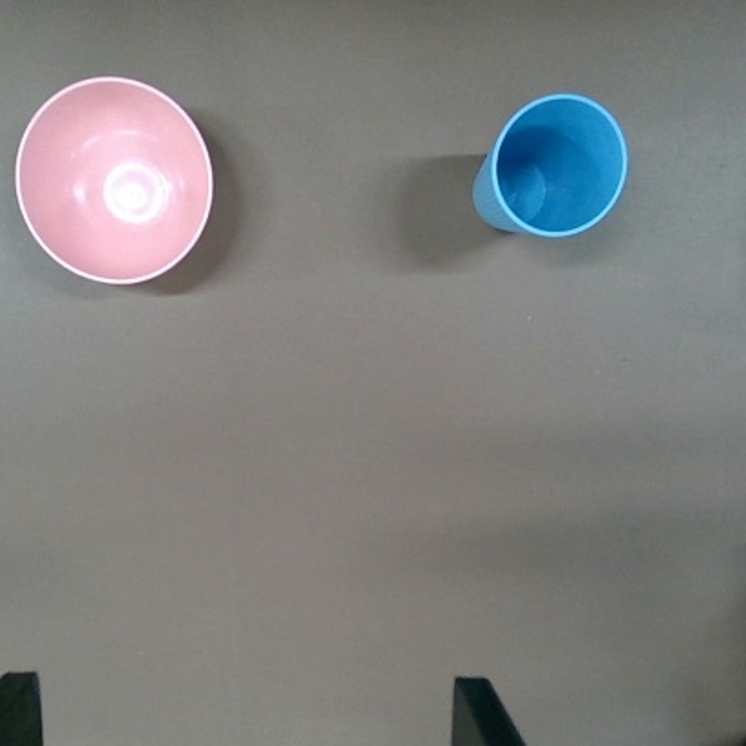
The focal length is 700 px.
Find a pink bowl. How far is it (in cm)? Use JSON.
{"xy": [116, 181], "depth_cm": 51.7}
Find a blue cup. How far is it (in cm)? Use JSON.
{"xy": [551, 180], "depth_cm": 51.0}
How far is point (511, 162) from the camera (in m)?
0.52
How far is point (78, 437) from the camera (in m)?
0.56
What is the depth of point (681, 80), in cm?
51.1
